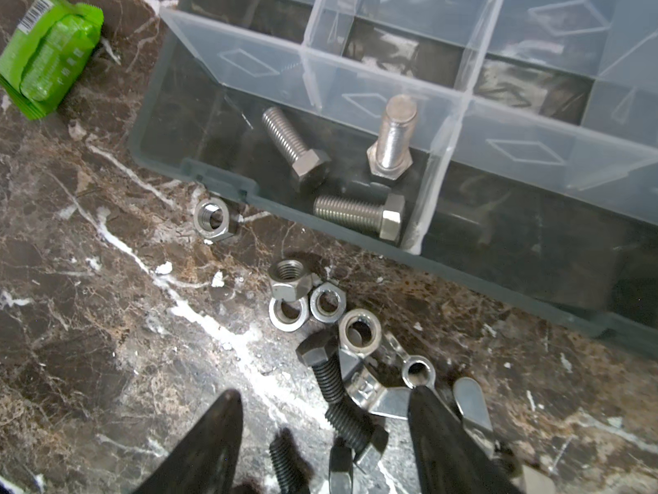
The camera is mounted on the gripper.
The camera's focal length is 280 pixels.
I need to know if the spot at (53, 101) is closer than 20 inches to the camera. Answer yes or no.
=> Yes
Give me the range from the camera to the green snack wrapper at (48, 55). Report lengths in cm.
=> 18.5 centimeters
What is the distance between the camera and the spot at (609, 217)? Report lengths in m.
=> 0.154 meters
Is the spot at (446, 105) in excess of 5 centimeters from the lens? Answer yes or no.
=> Yes
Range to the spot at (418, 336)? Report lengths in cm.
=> 16.4 centimeters
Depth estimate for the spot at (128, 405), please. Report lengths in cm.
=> 18.5 centimeters
